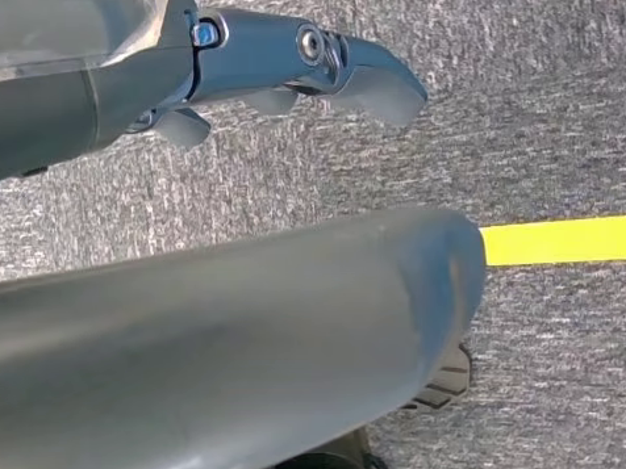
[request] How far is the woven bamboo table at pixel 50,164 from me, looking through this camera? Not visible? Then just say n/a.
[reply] n/a
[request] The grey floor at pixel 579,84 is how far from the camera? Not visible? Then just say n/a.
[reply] Approximately 618 millimeters.
